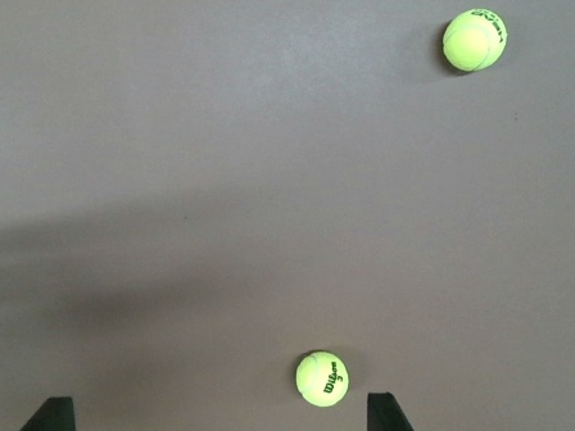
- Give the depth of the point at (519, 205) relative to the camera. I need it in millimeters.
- About 662 millimetres.
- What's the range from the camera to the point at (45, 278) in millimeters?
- About 638 millimetres.
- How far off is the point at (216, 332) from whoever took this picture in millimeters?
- 669 millimetres or so.
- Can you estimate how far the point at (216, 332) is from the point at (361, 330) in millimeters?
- I'd say 197 millimetres.
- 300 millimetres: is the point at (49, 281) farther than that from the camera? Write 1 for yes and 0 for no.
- 1
